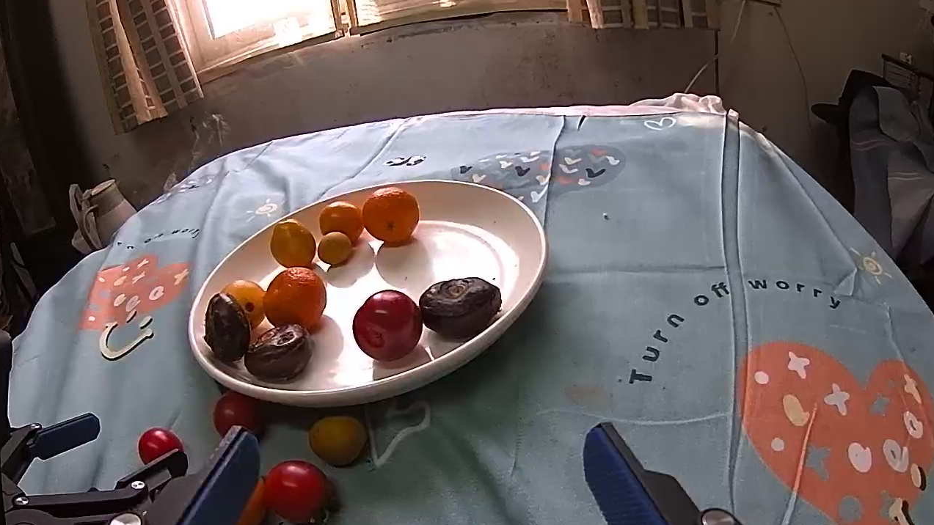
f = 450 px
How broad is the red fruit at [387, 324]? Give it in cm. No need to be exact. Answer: 4 cm.
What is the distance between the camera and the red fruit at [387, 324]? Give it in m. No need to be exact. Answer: 0.24 m.
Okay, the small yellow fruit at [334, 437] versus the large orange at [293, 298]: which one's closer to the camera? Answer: The small yellow fruit.
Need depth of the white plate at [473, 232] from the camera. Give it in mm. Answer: 354 mm.
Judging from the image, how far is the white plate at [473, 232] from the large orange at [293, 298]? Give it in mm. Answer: 153 mm.
